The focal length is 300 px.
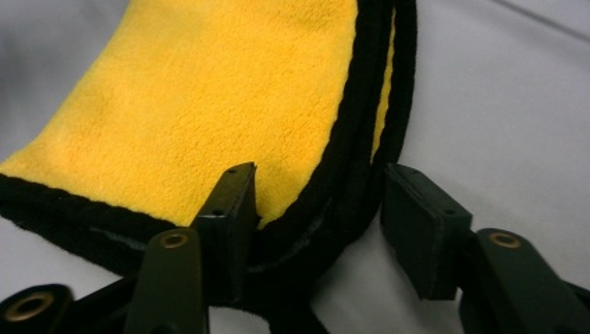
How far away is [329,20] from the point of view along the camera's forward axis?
0.438ft

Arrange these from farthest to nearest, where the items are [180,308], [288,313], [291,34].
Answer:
[291,34], [288,313], [180,308]

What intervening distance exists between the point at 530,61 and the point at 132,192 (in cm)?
17.0

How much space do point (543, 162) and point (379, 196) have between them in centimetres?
6.5

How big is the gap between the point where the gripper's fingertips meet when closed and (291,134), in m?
0.021

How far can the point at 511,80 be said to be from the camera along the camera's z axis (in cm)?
12.3

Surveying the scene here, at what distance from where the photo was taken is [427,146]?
0.119 meters

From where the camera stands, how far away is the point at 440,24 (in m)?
0.144

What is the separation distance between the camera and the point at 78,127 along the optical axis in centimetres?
14.7

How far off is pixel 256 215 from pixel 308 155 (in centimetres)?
3.1

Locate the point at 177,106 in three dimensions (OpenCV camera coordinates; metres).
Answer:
(-0.052, -0.027, 0.133)

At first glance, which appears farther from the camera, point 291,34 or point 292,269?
point 291,34

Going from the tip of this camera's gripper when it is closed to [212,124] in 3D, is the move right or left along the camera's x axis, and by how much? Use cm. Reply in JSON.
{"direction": "left", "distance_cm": 4.2}

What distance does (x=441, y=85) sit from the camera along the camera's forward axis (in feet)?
0.424

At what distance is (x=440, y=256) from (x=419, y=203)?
1.2cm

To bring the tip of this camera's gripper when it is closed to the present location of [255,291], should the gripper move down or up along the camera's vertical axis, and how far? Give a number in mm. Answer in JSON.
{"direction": "down", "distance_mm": 29}

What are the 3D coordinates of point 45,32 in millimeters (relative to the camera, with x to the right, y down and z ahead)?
(-181, -97, 218)

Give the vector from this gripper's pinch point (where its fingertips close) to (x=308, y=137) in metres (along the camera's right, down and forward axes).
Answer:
(-0.003, -0.018, 0.007)

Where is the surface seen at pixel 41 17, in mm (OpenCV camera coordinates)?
(-192, -113, 228)

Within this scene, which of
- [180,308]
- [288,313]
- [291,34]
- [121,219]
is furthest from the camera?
[291,34]

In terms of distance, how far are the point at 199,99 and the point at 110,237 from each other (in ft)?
0.212

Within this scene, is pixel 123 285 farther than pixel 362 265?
No

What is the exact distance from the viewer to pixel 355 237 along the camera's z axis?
0.324 ft

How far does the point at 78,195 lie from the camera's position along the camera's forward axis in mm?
124

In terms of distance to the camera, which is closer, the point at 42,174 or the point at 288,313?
the point at 288,313

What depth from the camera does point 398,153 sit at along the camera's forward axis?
0.388 feet

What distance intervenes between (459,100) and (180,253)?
0.120 m
